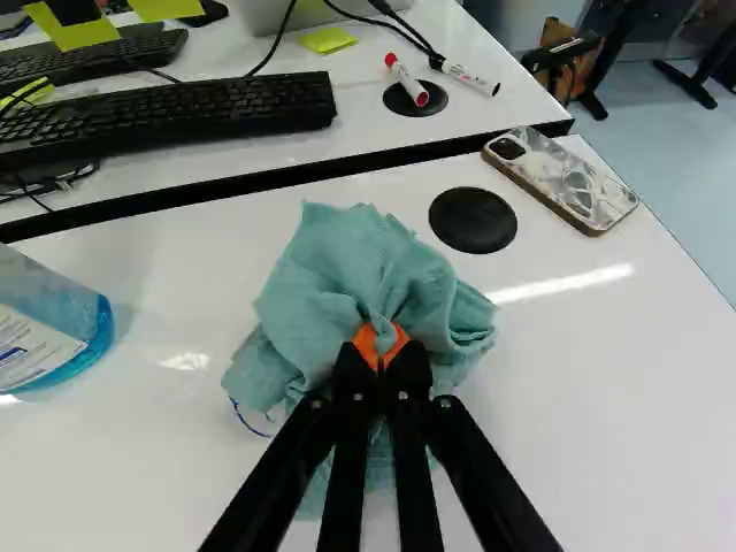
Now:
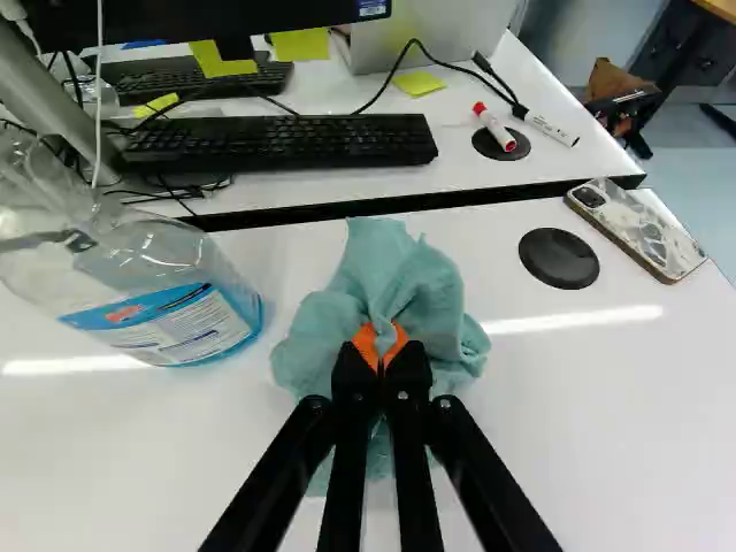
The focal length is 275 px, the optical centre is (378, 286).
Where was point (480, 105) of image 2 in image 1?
[391, 56]
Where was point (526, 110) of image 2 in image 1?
[442, 60]
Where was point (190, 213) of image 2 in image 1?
[45, 210]
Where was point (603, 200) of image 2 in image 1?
[523, 151]
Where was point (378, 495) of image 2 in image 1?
hidden
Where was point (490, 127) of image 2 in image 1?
[402, 80]
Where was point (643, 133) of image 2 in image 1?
[597, 94]
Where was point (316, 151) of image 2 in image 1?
[190, 120]
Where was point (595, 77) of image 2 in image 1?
[544, 39]
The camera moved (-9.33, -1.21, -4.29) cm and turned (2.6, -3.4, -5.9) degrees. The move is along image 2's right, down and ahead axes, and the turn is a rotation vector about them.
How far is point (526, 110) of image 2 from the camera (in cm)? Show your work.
In image 1: (442, 60)
Lens distortion: small
With the camera's turn undone = (442, 60) rotated by (-2.6, 3.4, 5.9) degrees = (479, 85)
Shift in x = 479 - 526 = -47 px
Pixels from centre = 479 - 378 = 101 px
Depth = (focal length * move right - pixels from centre * move ahead) / shift = (275 * (-9.33) - 101 * (-4.29)) / (-47) = (-2565.75 - (-433.29)) / (-47) = -2132.46 / (-47) = 45.4 cm
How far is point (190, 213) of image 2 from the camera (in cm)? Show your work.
In image 1: (45, 210)
Lens distortion: too large to triangulate
Depth: about 35.8 cm
